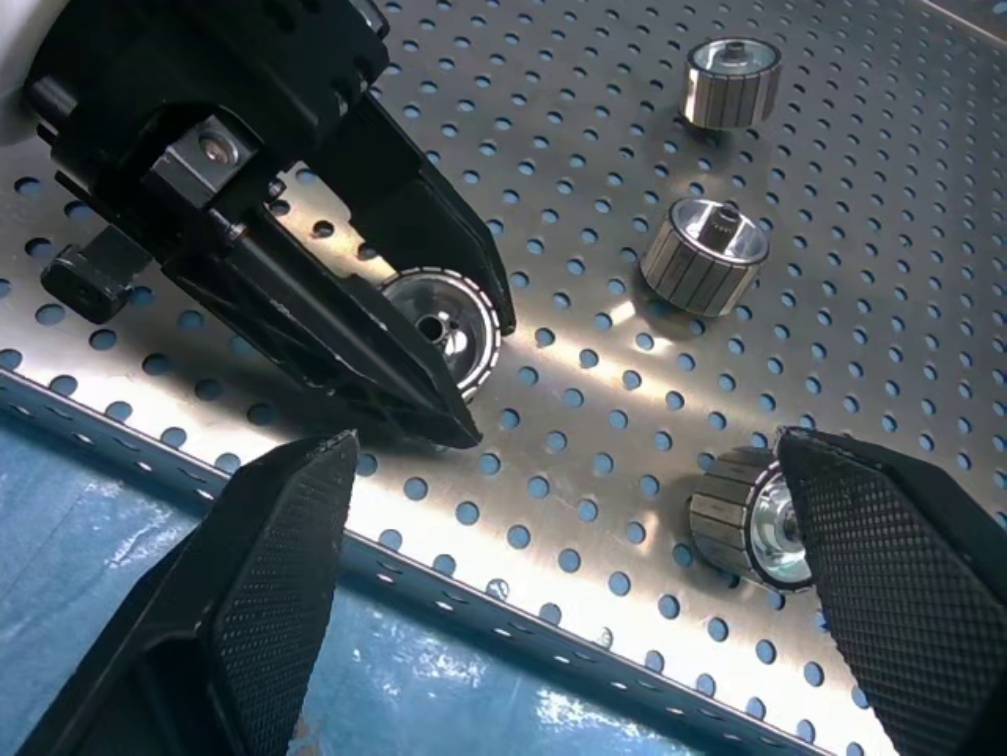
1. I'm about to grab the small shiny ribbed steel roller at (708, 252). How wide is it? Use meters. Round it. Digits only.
0.03
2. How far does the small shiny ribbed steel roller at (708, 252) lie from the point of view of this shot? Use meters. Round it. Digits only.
0.19
